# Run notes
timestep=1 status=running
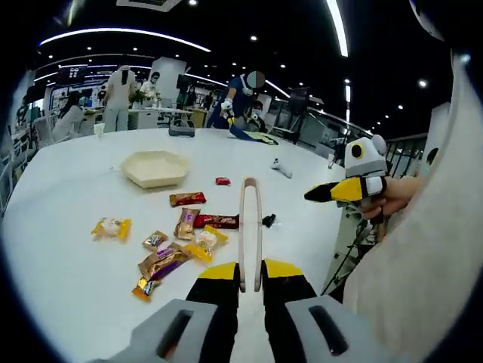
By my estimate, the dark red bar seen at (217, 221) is 0.30 m from the camera.
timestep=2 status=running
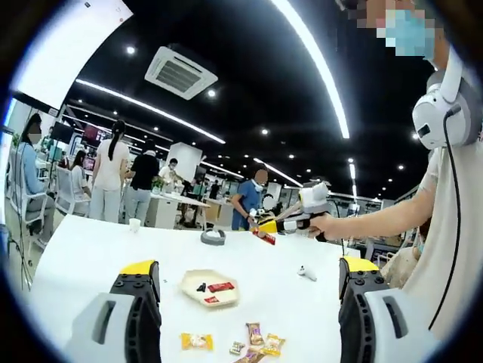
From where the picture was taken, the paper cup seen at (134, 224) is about 0.69 m away.
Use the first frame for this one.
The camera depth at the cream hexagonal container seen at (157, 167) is 0.43 m.
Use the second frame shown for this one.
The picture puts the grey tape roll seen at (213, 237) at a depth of 1.01 m.
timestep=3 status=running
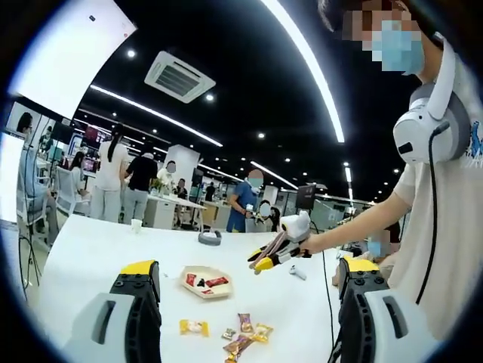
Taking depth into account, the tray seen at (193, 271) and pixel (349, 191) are 6.80 m apart.
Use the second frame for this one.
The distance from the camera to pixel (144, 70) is 1.81 m.
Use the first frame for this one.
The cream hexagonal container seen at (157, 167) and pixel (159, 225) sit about 0.25 m from each other.
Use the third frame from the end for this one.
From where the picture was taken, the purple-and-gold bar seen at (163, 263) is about 0.18 m away.
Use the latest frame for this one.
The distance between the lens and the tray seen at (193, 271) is 0.56 m.
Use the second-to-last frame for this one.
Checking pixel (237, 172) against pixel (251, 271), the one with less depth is pixel (251, 271).
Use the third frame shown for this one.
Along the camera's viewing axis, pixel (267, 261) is 0.37 m out.
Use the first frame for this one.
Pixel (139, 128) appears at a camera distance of 2.15 m.
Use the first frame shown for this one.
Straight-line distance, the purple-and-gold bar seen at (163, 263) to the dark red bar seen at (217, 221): 0.14 m.
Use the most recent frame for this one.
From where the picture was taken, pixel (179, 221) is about 4.21 m away.
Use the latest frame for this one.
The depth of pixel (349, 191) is 5.65 m.
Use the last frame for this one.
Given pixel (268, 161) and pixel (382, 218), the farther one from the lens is pixel (268, 161).
